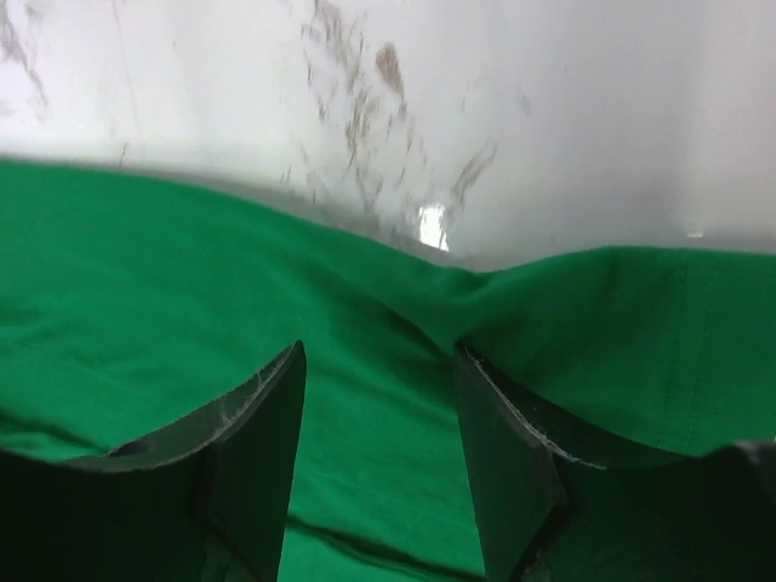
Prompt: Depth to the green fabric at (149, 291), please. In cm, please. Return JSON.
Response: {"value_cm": 20.5}

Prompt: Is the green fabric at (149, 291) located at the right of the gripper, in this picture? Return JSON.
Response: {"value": false}

